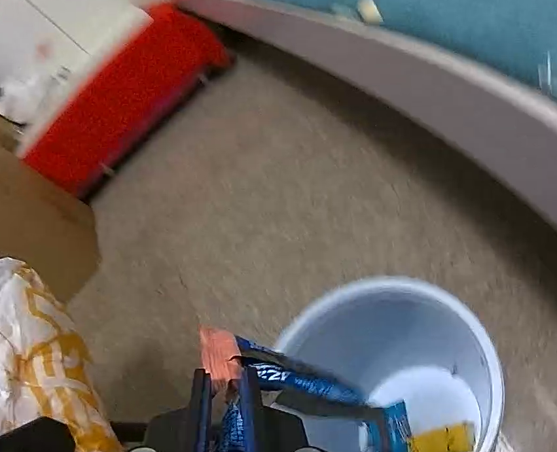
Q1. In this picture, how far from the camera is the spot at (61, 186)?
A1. approx. 135cm

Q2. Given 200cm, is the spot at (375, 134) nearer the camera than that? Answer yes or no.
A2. yes

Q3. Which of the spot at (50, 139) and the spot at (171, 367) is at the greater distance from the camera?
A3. the spot at (50, 139)

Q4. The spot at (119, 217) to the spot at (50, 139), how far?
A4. approx. 39cm

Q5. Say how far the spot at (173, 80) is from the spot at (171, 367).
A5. approx. 99cm

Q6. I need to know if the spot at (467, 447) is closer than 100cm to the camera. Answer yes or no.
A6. yes

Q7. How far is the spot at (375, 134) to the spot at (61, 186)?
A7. approx. 112cm

